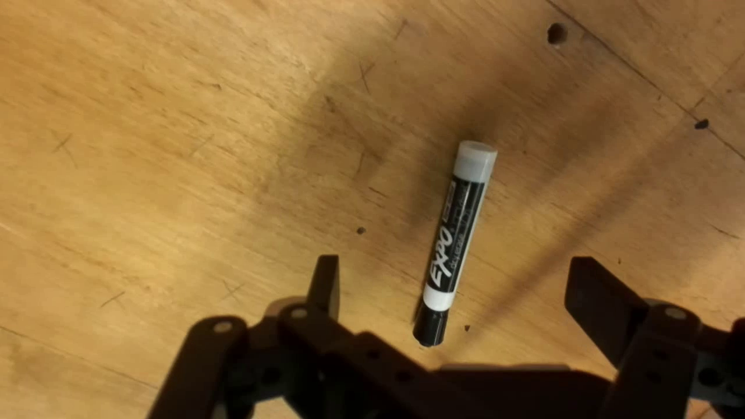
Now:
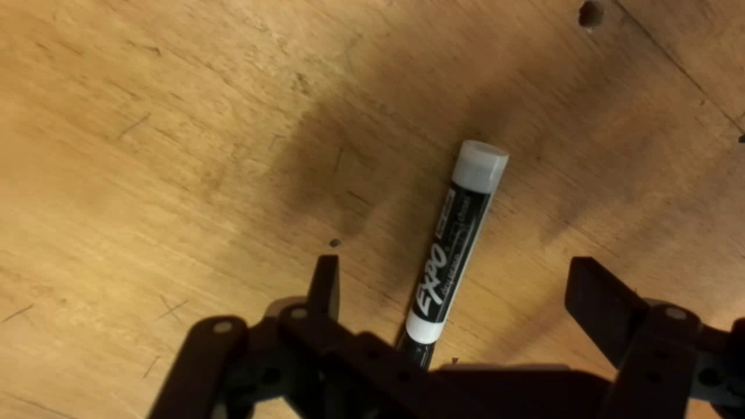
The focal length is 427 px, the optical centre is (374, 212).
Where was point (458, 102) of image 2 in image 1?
[454, 110]
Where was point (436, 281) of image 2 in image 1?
[445, 257]
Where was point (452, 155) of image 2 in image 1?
[452, 153]
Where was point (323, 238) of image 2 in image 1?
[351, 227]
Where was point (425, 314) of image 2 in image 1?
[438, 286]
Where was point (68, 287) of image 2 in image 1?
[151, 276]
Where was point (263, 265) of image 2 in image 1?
[304, 251]
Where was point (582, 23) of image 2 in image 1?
[550, 41]
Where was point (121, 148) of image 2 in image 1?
[192, 163]
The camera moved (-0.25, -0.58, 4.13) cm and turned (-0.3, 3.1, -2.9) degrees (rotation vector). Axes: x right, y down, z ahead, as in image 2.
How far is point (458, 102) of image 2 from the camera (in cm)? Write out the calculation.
Match in image 1: (454, 110)
Lens distortion: small
With the camera's turn undone = (454, 110) rotated by (0.3, -3.1, 2.9) degrees = (435, 112)
Disparity in x = 435 − 458 = -23 px
Pixels from centre = 435 − 374 = 61 px
Depth = (focal length × move right − pixels from centre × move ahead) ÷ disparity = (427 × (-0.25) − 61 × 4.13) ÷ (-23) = (-106.75 − 251.93) ÷ (-23) = -358.68 ÷ (-23) = 15.6 cm
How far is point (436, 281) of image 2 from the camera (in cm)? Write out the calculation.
Match in image 1: (445, 257)
Lens distortion: small
With the camera's turn undone = (445, 257) rotated by (0.3, -3.1, 2.9) degrees = (419, 257)
Disparity in y = 257 − 281 = -24 px
Pixels from centre = 257 − 212 = 45 px
Depth = (focal length × move down − pixels from centre × move ahead) ÷ disparity = (427 × (-0.58) − 45 × 4.13) ÷ (-24) = (-247.66 − 185.85) ÷ (-24) = -433.51 ÷ (-24) = 18.1 cm
